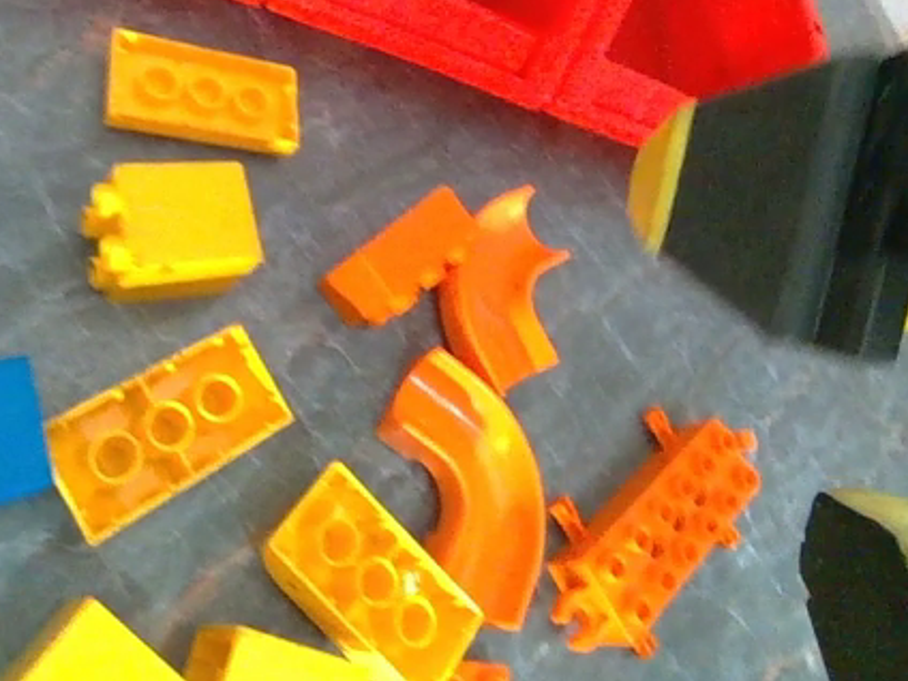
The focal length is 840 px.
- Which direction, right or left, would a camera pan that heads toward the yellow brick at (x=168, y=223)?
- Left.
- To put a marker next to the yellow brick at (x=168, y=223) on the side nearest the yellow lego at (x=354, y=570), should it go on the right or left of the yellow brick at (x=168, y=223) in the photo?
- Right.
